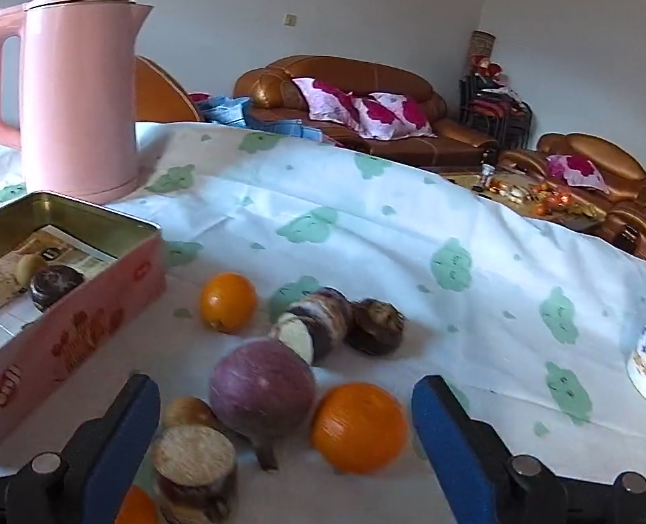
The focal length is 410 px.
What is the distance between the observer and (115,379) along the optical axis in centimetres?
20.5

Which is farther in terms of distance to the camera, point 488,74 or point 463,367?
point 488,74

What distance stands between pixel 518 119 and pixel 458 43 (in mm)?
1090

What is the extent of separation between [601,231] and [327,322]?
310.4cm

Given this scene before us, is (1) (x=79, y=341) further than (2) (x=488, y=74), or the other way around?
(2) (x=488, y=74)

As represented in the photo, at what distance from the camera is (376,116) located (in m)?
2.635

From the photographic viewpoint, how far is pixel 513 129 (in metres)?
3.638

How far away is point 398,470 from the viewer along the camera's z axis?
0.627ft

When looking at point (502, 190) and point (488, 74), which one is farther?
point (488, 74)

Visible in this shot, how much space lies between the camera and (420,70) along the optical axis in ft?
12.015

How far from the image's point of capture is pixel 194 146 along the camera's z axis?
46.8cm

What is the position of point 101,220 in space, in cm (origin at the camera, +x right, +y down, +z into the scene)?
(-17.3, -3.4, 28.8)

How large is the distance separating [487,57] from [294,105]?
2850mm

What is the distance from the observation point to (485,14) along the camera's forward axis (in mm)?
3832

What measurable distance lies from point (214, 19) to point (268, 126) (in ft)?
4.357

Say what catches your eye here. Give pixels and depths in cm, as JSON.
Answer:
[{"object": "orange", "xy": [360, 426], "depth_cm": 17.7}, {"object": "purple round fruit", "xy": [263, 386], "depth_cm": 17.1}, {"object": "cut brown-skinned stub", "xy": [196, 476], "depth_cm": 13.5}, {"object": "tablecloth", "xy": [480, 239], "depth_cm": 39.5}, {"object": "small yellowish fruit", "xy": [30, 266], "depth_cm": 24.2}, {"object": "mottled cut root", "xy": [313, 324], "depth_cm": 23.2}]

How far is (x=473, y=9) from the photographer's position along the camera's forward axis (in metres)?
3.751

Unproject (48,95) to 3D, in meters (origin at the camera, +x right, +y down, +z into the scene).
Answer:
(-0.266, -0.168, 0.314)
